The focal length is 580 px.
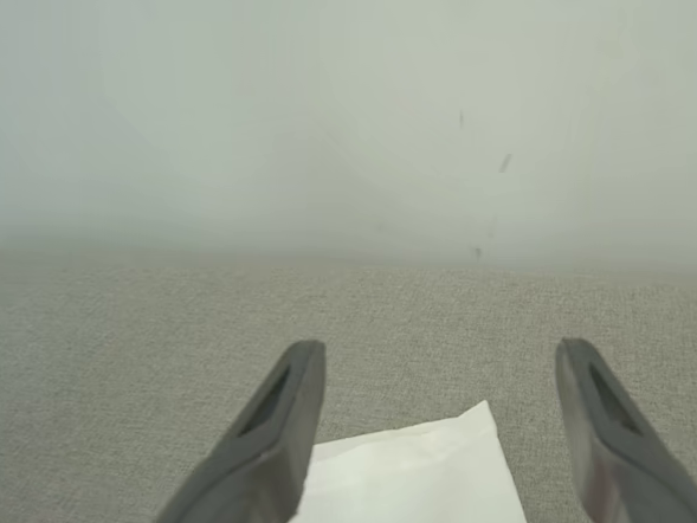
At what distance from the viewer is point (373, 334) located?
0.311m

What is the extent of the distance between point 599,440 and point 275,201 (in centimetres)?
47.7

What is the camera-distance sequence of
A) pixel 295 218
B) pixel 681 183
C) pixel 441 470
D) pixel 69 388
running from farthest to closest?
pixel 295 218 > pixel 681 183 > pixel 69 388 > pixel 441 470

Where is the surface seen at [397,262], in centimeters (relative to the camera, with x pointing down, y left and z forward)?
(0.1, -4.4, 53.0)

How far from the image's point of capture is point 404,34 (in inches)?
15.74

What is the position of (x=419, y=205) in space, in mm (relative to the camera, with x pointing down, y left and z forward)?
(-46, -59, 483)

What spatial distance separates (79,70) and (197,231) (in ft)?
0.538

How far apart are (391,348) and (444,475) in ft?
0.283

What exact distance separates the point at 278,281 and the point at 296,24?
18.5 cm

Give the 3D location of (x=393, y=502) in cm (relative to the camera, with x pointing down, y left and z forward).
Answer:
(9.3, -1.7, 21.9)

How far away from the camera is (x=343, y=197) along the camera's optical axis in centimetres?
50.7

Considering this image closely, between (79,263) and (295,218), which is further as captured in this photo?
(295,218)

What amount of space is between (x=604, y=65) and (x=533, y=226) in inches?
5.43

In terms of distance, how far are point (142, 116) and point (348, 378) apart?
1.130 ft

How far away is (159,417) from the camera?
29.1 cm

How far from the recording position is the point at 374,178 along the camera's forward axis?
19.00 inches

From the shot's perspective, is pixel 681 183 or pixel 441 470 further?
pixel 681 183

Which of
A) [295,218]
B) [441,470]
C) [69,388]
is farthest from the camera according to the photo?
[295,218]

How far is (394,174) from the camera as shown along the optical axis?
474mm

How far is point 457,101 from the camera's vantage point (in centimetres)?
41.5

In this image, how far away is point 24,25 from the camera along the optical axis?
1.679ft

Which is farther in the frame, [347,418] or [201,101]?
[201,101]

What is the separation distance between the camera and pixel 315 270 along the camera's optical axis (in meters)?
0.376
